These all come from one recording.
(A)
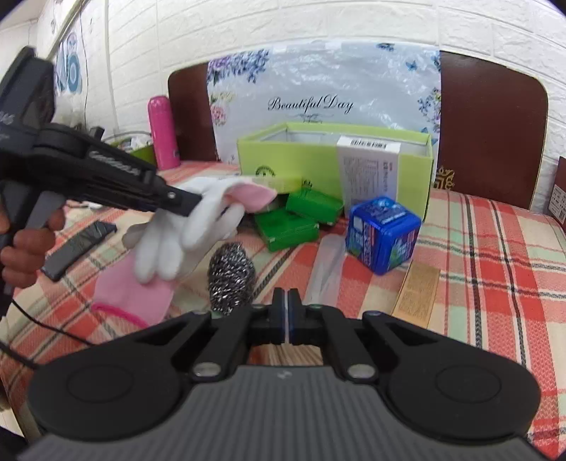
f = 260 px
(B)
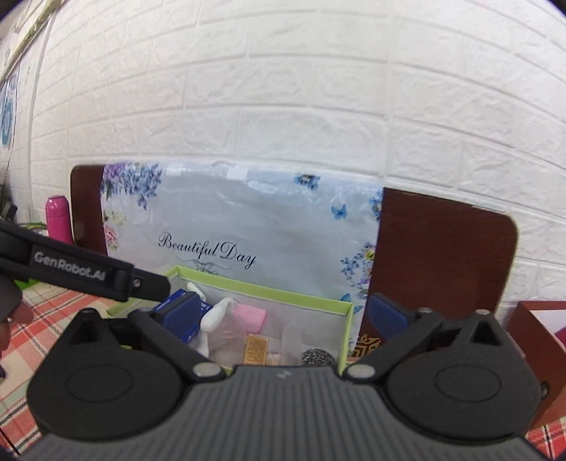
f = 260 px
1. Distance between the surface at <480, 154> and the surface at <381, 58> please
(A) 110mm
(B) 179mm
(B) 179mm
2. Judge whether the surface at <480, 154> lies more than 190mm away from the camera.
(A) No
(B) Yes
(B) Yes
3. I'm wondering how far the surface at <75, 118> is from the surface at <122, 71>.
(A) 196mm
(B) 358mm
(A) 196mm
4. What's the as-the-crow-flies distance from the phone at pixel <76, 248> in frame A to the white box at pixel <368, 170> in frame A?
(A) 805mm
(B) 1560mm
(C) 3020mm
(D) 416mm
(D) 416mm
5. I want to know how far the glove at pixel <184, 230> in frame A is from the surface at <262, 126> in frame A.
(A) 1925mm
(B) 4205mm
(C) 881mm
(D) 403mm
(D) 403mm
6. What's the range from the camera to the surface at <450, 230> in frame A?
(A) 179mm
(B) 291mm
(B) 291mm
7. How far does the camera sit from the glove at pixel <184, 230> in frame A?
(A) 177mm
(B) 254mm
(A) 177mm
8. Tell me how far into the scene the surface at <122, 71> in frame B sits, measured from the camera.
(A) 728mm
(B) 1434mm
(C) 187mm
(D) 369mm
(D) 369mm
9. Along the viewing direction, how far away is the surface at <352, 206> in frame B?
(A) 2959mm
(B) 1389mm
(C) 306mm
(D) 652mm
(C) 306mm
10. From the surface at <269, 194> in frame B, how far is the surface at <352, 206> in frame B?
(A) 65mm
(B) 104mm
(B) 104mm
